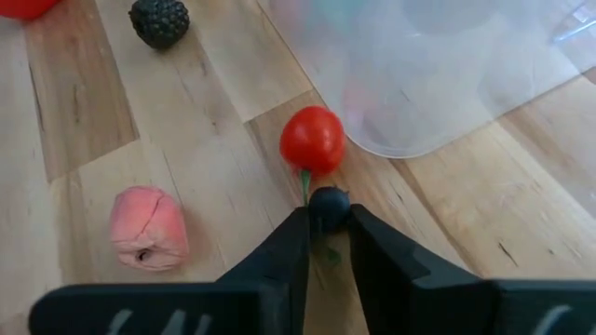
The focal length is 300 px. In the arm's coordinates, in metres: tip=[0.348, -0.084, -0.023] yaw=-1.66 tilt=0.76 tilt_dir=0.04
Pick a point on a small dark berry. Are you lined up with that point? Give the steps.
Small dark berry: pixel (328, 205)
Going straight down, the gripper lands at: (331, 220)
Offset right in the picture ≈ -0.001 m
Offset up in the picture ≈ 0.004 m
Picture right, in the arm's axes = (cos(yaw), sin(yaw)) = (cos(-1.66), sin(-1.66)) = (-0.089, -0.996)
Picture up, in the arm's axes = (-sin(yaw), cos(yaw)) = (0.996, -0.089)
Move = offset right * picture right + offset up * picture up = -0.001 * (-0.089, -0.996) + 0.004 * (0.996, -0.089) = (0.004, 0.001) m
Target = tip + move = (0.348, -0.084) + (0.004, 0.001) = (0.352, -0.083) m
Length of the move = sqrt(0.004^2 + 0.001^2) = 0.004 m
Lined up (within 0.02 m)? 0.004 < 0.02, so yes
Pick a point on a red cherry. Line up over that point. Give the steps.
Red cherry: pixel (313, 140)
Going straight down, the gripper lands at: (331, 220)
Offset right in the picture ≈ -0.005 m
Offset up in the picture ≈ 0.027 m
Picture right, in the arm's axes = (cos(yaw), sin(yaw)) = (cos(-1.66), sin(-1.66)) = (-0.089, -0.996)
Picture up, in the arm's axes = (-sin(yaw), cos(yaw)) = (0.996, -0.089)
Move = offset right * picture right + offset up * picture up = -0.005 * (-0.089, -0.996) + 0.027 * (0.996, -0.089) = (0.027, 0.003) m
Target = tip + move = (0.348, -0.084) + (0.027, 0.003) = (0.375, -0.081) m
Length of the move = sqrt(0.027^2 + 0.003^2) = 0.027 m
Lined up already (within 0.02 m)? 0.027 >= 0.02, so no
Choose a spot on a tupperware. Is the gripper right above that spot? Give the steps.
Tupperware: pixel (438, 84)
Going straight down, the gripper lands at: (331, 220)
Offset right in the picture ≈ 0.047 m
Offset up in the picture ≈ 0.059 m
Picture right, in the arm's axes = (cos(yaw), sin(yaw)) = (cos(-1.66), sin(-1.66)) = (-0.089, -0.996)
Picture up, in the arm's axes = (-sin(yaw), cos(yaw)) = (0.996, -0.089)
Move = offset right * picture right + offset up * picture up = 0.047 * (-0.089, -0.996) + 0.059 * (0.996, -0.089) = (0.055, -0.052) m
Target = tip + move = (0.348, -0.084) + (0.055, -0.052) = (0.403, -0.136) m
Length of the move = sqrt(0.055^2 + (-0.052)^2) = 0.076 m
Lined up (within 0.02 m)? 0.076 >= 0.02, so no
